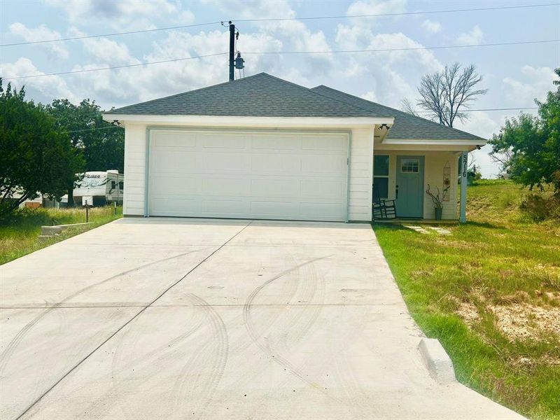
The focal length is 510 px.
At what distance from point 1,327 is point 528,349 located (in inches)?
193

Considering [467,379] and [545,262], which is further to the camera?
[545,262]

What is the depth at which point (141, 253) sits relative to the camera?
8508 millimetres

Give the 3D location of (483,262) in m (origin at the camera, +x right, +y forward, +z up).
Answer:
(3.12, 7.88, -0.81)

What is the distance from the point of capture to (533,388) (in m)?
3.77

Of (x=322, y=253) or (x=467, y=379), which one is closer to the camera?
(x=467, y=379)

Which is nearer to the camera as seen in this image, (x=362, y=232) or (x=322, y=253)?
(x=322, y=253)

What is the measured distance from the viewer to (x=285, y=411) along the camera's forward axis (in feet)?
10.9

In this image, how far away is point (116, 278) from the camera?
6855 mm

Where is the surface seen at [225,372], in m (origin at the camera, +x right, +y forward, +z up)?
(-0.42, 3.94, -1.24)

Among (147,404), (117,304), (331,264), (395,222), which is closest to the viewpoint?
(147,404)

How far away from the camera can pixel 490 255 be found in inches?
346

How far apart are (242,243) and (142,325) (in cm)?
455

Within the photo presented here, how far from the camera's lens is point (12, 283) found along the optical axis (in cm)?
673

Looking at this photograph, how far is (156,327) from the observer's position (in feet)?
16.3

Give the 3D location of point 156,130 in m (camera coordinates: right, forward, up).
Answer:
(-3.13, 13.02, 2.01)

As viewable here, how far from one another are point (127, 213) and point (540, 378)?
35.9ft

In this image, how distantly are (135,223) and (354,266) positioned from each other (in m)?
6.18

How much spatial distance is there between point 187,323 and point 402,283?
285 centimetres

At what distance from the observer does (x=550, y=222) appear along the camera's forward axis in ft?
53.5

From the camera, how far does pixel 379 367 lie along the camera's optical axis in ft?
13.2

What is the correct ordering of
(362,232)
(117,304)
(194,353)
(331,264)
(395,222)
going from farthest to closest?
1. (395,222)
2. (362,232)
3. (331,264)
4. (117,304)
5. (194,353)

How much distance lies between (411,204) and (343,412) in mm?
14772
